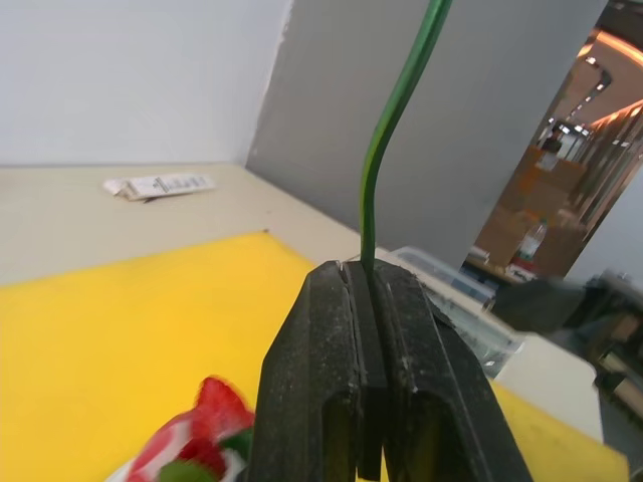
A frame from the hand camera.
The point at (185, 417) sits 19.4 centimetres from the camera.
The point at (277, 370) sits 6.2 centimetres from the camera.
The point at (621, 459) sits 38.4 centimetres from the camera.
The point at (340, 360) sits 5.8 centimetres from the camera.
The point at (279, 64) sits 86.5 centimetres from the camera.
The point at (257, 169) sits 95.3 centimetres from the camera.
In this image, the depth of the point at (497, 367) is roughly 46.7 centimetres.
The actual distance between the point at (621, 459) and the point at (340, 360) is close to 47.8 centimetres.
